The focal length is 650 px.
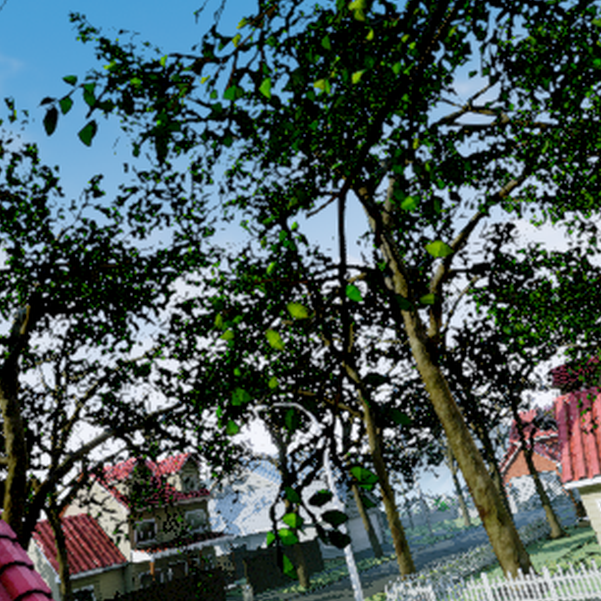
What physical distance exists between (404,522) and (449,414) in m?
53.8

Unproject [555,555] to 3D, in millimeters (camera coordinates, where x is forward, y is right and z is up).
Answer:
(37251, 12102, -11885)

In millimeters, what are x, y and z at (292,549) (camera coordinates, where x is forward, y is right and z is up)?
(51568, -1139, -17080)

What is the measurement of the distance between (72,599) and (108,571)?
6159 millimetres

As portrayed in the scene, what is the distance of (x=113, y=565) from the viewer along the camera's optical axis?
147ft

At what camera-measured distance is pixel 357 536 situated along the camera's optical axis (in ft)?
193

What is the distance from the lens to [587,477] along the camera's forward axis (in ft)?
98.1

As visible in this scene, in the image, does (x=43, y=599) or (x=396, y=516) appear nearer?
(x=43, y=599)

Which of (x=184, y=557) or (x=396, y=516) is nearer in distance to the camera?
(x=396, y=516)

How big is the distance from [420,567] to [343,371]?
45.2 m

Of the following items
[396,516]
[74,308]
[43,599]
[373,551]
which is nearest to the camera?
[43,599]

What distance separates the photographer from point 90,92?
2703 millimetres

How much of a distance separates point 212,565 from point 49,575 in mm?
12781

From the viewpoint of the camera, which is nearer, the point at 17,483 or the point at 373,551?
the point at 17,483

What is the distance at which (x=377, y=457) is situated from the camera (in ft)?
127

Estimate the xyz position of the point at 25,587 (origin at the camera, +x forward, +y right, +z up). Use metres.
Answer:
(7.14, -2.90, -2.89)

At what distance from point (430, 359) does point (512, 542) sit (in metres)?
7.38

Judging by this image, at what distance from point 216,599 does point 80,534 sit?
32.8 ft

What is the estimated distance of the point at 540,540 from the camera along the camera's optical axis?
4520 cm

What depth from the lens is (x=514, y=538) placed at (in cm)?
2916

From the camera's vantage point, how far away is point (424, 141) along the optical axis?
5.14m

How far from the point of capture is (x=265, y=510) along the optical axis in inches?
2488

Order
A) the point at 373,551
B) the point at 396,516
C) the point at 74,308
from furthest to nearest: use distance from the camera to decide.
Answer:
the point at 373,551 > the point at 396,516 > the point at 74,308
